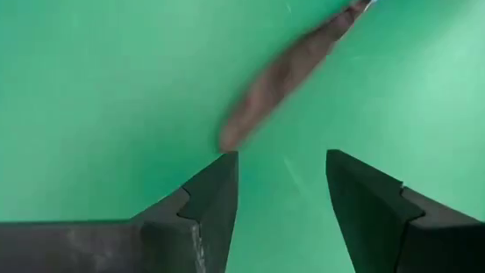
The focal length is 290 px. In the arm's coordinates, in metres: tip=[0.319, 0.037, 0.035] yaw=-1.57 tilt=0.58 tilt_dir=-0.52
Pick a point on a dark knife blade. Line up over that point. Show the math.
Dark knife blade: pixel (281, 75)
Where the gripper would land: (254, 165)
Error right in the picture ~ 0.013 m
Error up in the picture ~ 0.047 m
Picture right, in the arm's axes = (cos(yaw), sin(yaw)) = (cos(-1.57), sin(-1.57)) = (0.001, -1.000)
Picture up, in the arm's axes = (-sin(yaw), cos(yaw)) = (1.000, 0.001)
Move = error right * picture right + error up * picture up = 0.013 * (0.001, -1.000) + 0.047 * (1.000, 0.001) = (0.047, -0.013) m
New position = tip + move = (0.319, 0.037) + (0.047, -0.013) = (0.366, 0.024) m
Length of the move = sqrt(0.047**2 + (-0.013)**2) = 0.049 m
Lined up to begin with (within 0.02 m)? 0.049 >= 0.02, so no
